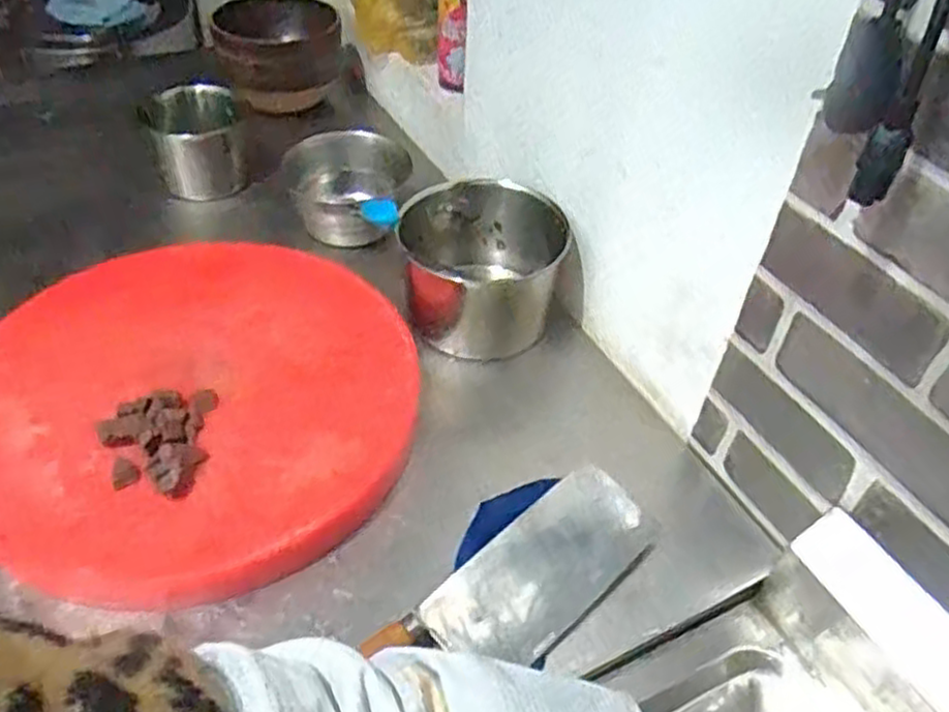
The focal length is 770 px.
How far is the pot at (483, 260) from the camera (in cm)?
81.9
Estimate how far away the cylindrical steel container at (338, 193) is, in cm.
92.2
